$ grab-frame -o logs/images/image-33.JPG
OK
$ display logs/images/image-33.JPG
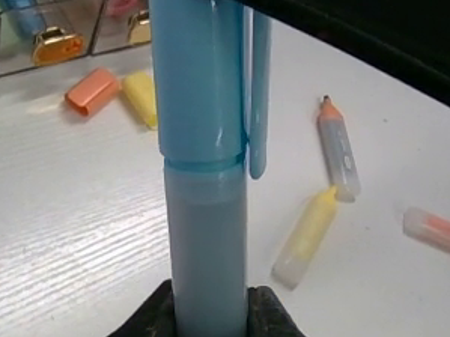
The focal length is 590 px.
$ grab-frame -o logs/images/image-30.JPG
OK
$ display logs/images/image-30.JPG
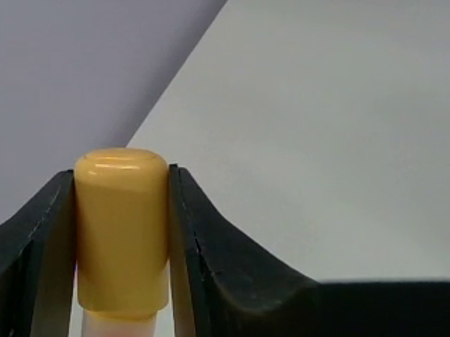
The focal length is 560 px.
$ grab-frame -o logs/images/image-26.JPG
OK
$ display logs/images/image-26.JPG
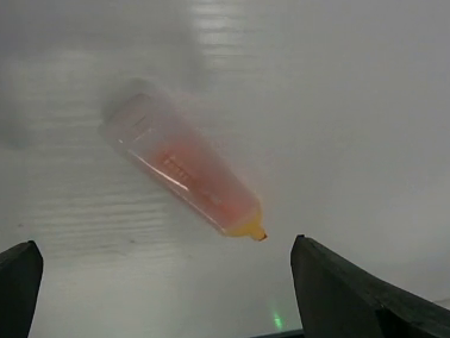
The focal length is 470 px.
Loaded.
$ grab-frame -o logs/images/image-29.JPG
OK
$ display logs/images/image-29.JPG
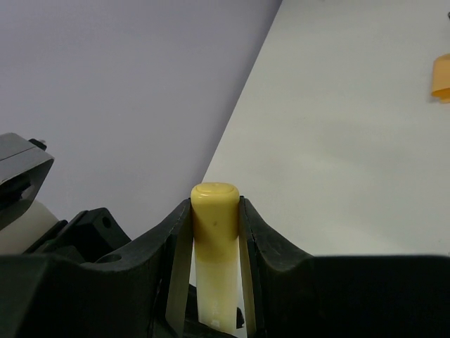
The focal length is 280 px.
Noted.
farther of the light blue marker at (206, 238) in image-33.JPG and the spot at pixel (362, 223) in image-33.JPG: The spot at pixel (362, 223) in image-33.JPG
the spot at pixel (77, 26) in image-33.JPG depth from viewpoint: 43.6 cm
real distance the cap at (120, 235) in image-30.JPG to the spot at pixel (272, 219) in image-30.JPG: 36.1 cm
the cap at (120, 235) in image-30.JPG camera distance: 13.4 cm
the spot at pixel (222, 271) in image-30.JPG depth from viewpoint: 8.4 cm
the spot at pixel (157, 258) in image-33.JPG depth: 41.1 cm
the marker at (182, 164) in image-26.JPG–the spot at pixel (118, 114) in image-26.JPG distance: 3.5 cm
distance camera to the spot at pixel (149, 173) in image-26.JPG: 19.7 cm
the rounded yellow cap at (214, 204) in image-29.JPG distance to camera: 13.2 cm
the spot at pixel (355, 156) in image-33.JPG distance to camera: 53.9 cm
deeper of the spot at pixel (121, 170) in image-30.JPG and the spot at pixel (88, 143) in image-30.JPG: The spot at pixel (88, 143) in image-30.JPG
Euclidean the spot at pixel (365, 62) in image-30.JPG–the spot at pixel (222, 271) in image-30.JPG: 46.2 cm
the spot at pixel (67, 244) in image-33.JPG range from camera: 39.1 cm
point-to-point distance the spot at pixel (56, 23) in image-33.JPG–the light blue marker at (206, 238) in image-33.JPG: 35.7 cm
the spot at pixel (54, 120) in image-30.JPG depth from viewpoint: 60.7 cm
